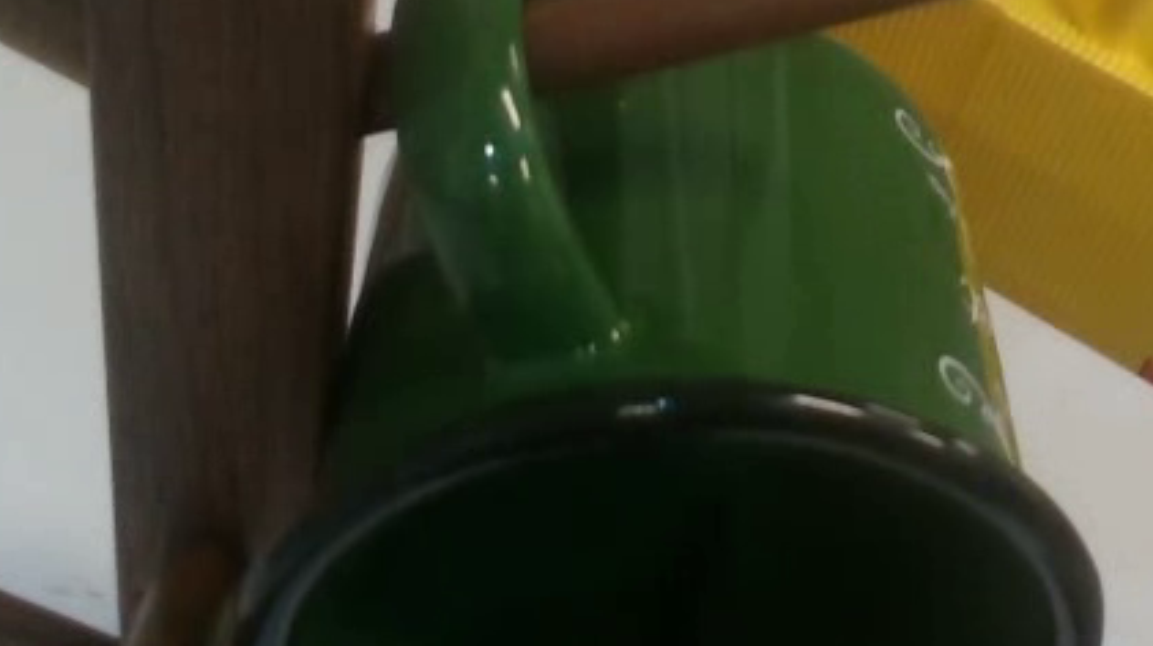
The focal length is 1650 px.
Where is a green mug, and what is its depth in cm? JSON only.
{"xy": [672, 428], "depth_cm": 15.6}
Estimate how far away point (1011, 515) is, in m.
0.165
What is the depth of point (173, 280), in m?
0.171
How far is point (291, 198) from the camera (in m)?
0.165
